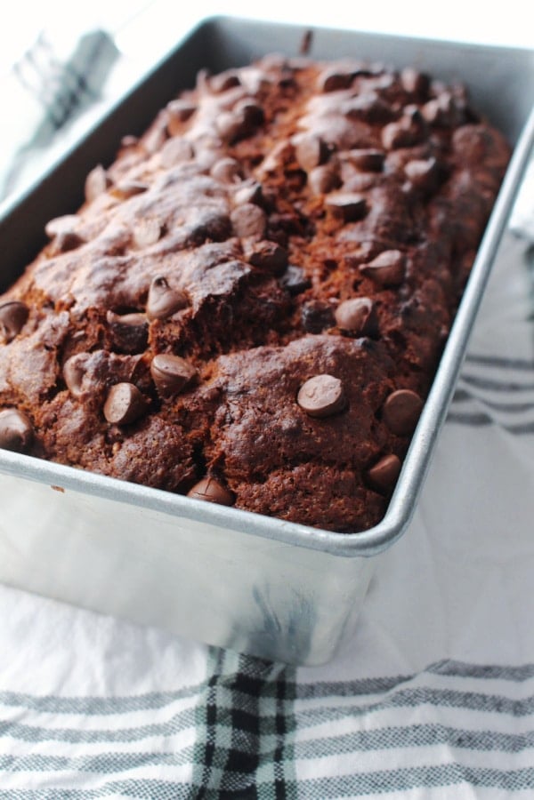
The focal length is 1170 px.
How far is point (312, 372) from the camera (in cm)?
26.4
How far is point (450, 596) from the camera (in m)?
0.290
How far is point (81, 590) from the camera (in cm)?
28.1
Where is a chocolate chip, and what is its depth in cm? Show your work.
Position in the image: (321, 396)
Edges: (296, 400), (343, 392)
Apparent size = √((343 − 296)² + (400 − 392)²) = 48 px
Physical size ≈ 1.0 cm
Depth = focal length × physical size ÷ apparent size = 1170 × 1.0 ÷ 48 = 24.4 cm
